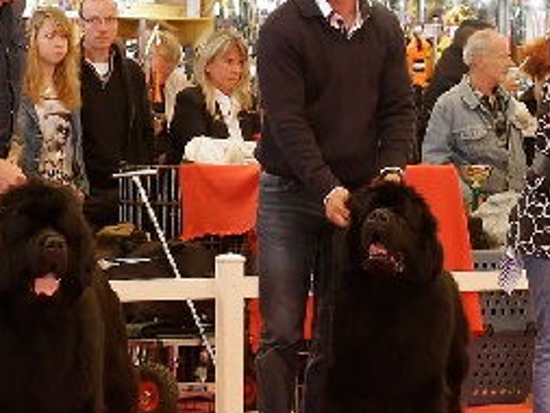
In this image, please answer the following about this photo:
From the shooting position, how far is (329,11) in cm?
646

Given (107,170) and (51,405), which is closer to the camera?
(51,405)

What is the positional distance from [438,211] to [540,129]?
2.02 m

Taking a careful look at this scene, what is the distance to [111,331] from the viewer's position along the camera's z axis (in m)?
6.44

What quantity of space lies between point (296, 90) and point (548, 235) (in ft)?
3.23

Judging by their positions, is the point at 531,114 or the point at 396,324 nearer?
the point at 396,324

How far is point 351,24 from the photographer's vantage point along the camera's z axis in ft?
21.3

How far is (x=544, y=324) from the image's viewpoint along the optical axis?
679cm

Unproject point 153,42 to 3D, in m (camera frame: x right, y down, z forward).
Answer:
(-0.69, -0.93, 11.89)

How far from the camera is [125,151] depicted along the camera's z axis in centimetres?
931

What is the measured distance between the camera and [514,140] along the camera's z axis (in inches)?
390

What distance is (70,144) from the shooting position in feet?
26.6

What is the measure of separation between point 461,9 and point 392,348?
1027 centimetres

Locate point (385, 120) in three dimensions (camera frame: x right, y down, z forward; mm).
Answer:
(349, -270, 6577)

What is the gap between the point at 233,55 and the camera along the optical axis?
388 inches

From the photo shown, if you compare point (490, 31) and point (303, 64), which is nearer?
point (303, 64)

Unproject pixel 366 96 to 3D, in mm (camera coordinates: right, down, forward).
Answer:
(284, -341, 6503)

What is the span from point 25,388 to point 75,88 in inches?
106

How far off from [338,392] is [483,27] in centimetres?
496

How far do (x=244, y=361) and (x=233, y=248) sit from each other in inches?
19.9

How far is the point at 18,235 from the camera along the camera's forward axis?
18.1 feet
